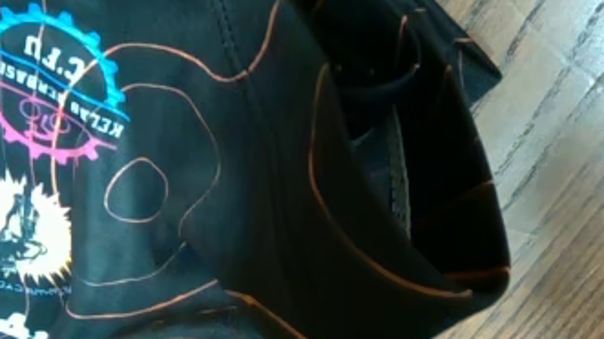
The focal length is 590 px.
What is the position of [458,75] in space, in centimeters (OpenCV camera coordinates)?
(3.4, -2.0, 12.7)

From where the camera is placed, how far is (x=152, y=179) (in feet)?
0.519

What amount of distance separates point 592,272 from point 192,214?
10.7 cm

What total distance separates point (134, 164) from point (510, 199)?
97 mm

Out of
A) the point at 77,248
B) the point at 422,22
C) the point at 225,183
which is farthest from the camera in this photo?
the point at 77,248

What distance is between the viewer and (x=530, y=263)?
156mm

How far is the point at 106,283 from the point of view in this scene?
177 millimetres

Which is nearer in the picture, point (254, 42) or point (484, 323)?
point (254, 42)

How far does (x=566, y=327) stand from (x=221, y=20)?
125 mm

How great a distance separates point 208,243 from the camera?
0.163m

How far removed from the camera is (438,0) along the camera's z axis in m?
0.125

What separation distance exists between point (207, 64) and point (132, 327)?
0.303 feet

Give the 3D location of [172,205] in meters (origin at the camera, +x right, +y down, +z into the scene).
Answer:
(-0.035, 0.010, 0.161)

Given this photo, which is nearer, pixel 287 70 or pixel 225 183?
pixel 287 70

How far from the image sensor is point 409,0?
0.123 metres

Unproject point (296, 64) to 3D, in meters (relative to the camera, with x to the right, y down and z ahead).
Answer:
(-0.001, -0.023, 0.128)

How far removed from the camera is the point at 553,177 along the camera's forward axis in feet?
0.464

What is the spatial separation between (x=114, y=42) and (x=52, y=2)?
16 mm

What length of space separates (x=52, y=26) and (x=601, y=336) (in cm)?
16.6

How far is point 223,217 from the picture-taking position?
0.513ft

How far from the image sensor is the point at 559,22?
0.123m

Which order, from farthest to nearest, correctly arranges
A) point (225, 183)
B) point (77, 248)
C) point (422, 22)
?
point (77, 248) > point (225, 183) > point (422, 22)

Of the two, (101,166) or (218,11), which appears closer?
(218,11)
